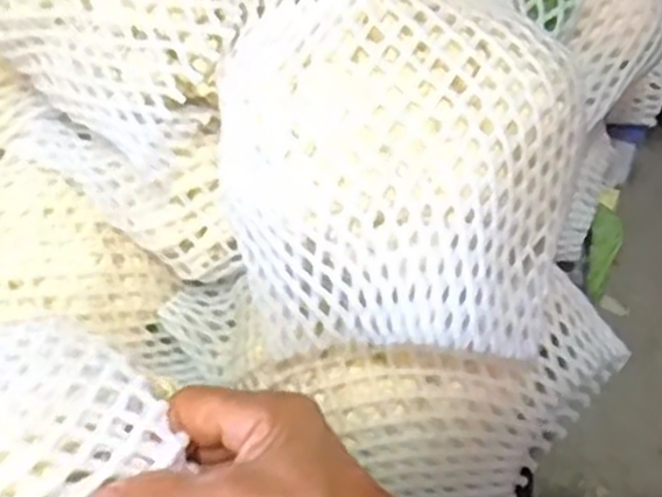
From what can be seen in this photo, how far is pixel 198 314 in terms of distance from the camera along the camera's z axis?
54.8 cm

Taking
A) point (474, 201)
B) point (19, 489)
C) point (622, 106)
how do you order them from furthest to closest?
point (622, 106) → point (474, 201) → point (19, 489)

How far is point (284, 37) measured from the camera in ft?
1.437

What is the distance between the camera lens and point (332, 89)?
1.381 feet

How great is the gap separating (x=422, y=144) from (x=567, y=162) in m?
0.080

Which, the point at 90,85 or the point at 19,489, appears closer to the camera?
the point at 19,489

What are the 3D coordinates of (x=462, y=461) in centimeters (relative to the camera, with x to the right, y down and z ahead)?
(6.8, 11.0, 46.3)

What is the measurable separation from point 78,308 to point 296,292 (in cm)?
15.1

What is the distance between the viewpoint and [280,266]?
1.437 ft

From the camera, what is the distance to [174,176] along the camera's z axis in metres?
0.507

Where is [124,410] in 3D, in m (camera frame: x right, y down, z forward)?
(-0.080, 0.063, 0.357)

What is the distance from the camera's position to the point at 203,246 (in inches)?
20.35

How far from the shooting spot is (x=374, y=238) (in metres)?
0.411

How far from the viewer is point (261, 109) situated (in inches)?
16.97

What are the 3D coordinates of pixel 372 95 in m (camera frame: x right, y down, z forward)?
(0.019, -0.071, 0.416)

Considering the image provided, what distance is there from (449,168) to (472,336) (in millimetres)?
78

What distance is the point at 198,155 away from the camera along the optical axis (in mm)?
509

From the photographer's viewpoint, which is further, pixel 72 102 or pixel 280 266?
pixel 72 102

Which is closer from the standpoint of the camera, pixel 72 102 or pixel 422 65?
pixel 422 65

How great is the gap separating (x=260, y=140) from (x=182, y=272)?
0.422 ft

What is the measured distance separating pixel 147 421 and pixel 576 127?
0.245 m

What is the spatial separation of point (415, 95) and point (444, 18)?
0.047m

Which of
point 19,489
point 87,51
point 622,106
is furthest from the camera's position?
point 622,106
